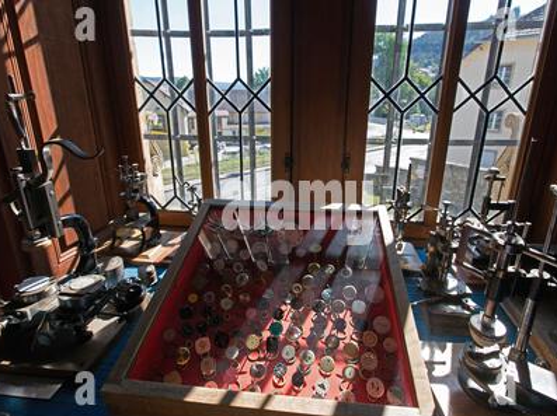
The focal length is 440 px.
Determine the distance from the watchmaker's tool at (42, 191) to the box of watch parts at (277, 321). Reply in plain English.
0.53 m
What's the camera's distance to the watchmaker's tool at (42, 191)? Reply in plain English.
It's 0.85 m away.
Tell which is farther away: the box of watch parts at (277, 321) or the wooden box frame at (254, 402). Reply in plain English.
The box of watch parts.
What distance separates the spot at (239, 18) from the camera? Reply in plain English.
1.34 m or so.
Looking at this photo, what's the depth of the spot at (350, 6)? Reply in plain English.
It's roughly 1.25 m from the lens.
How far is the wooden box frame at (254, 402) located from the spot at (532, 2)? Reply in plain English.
1.28 m or so.
